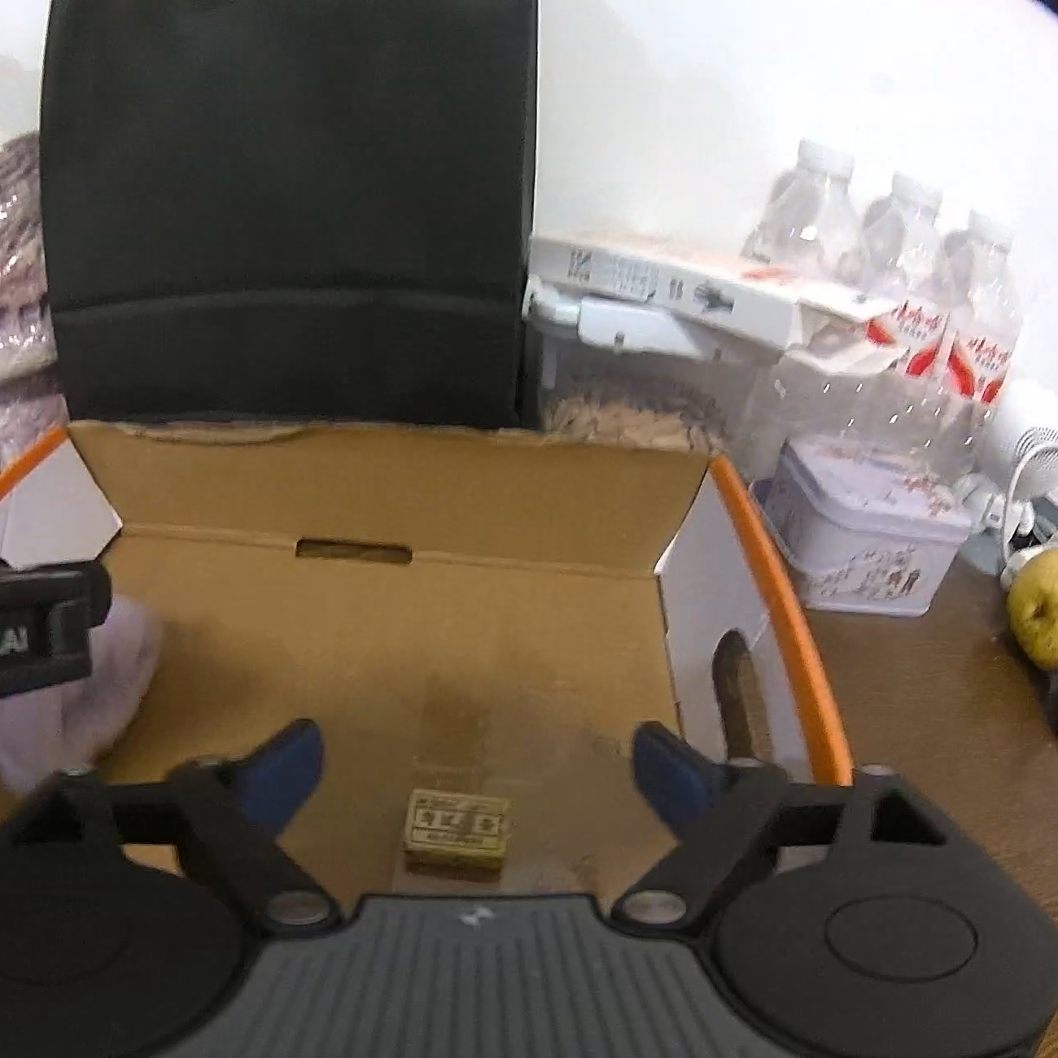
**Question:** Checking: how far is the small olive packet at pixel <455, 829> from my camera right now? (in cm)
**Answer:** 17.2

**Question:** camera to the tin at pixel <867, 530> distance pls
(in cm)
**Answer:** 24.0

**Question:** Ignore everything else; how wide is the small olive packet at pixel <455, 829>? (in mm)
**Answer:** 32

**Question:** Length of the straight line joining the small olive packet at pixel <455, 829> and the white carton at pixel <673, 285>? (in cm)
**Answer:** 21.1

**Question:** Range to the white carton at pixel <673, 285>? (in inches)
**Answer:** 8.1

